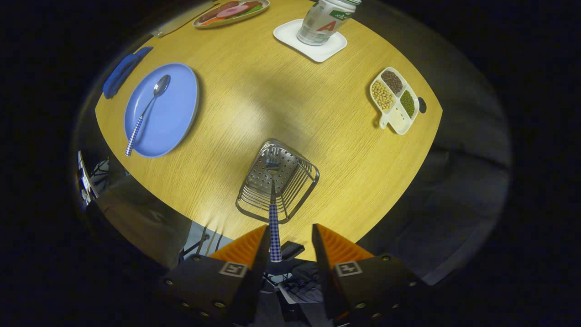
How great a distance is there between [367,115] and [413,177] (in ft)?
0.919

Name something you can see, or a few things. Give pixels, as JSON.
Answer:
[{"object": "white coaster", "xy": [318, 53]}, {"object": "can", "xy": [327, 19]}]

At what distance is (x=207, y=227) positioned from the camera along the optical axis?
285 mm

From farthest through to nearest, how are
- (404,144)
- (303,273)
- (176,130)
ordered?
1. (303,273)
2. (404,144)
3. (176,130)

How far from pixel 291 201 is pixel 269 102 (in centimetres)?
21.2

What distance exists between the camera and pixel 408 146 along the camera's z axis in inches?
12.01

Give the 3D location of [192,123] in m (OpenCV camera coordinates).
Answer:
(-0.177, -0.086, 0.221)

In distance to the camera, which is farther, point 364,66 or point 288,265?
point 288,265

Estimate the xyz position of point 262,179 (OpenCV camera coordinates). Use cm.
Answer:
(-5.0, 3.2, 26.4)

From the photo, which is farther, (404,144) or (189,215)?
(404,144)

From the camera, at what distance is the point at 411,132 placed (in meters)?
0.294

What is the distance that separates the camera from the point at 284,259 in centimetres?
34.6

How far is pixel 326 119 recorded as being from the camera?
25.7 cm

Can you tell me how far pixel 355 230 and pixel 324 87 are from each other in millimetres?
422

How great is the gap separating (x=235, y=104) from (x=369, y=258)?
0.282 metres

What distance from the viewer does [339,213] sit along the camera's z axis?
0.329 metres

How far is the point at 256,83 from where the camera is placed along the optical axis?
0.219 meters

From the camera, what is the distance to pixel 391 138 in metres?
0.290
